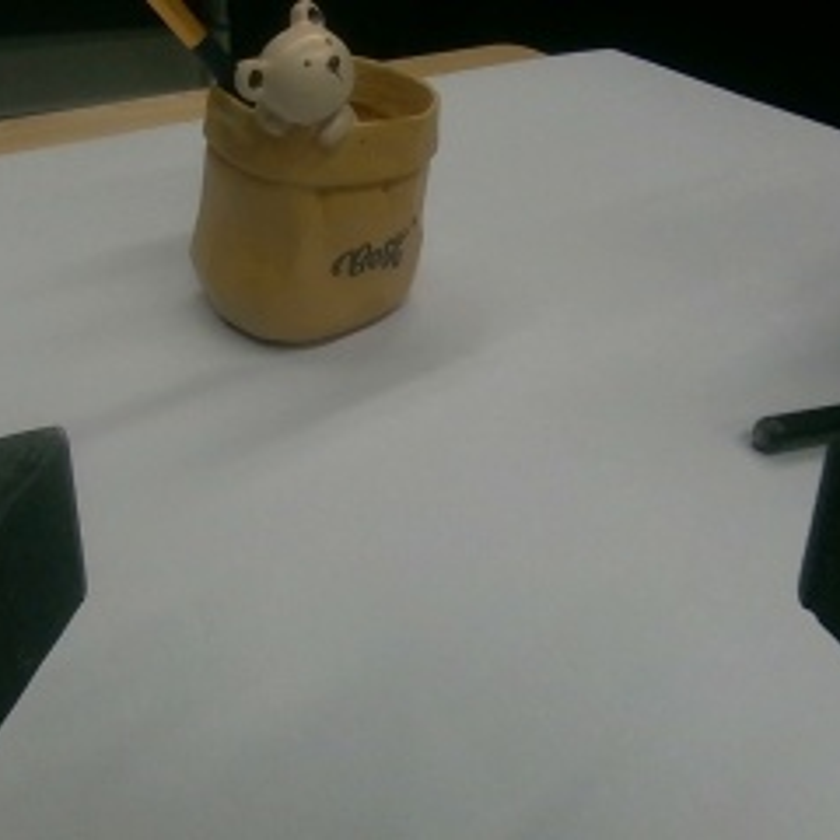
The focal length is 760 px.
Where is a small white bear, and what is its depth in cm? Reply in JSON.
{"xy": [299, 78], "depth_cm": 20.4}
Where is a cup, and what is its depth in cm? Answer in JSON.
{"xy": [309, 236], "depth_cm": 24.0}
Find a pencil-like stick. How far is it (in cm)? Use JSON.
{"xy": [211, 54], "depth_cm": 22.4}
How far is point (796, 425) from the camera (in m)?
0.250
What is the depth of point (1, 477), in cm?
7.6
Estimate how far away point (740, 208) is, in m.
0.405
